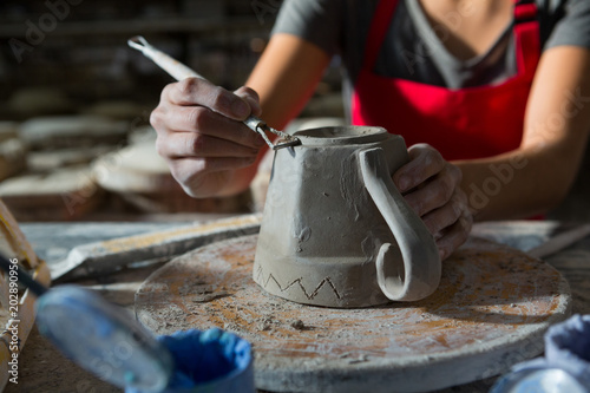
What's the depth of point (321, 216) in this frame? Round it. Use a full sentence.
The camera sees point (321, 216) at a depth of 51 cm.

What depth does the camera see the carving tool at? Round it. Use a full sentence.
The depth of the carving tool is 60 cm.

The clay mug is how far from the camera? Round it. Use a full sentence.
The clay mug has a depth from the camera of 50 cm.

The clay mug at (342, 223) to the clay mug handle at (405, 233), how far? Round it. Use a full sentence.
Taking depth into account, the clay mug at (342, 223) and the clay mug handle at (405, 233) are 5 cm apart.

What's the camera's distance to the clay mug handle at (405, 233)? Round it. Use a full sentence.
The clay mug handle at (405, 233) is at a depth of 46 cm.

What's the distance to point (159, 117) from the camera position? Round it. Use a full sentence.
The distance between the lens and point (159, 117) is 61 cm.

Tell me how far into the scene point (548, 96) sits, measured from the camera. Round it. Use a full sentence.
Judging by eye, point (548, 96) is 75 cm from the camera.

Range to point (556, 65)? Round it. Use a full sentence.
The depth of point (556, 65) is 75 cm.

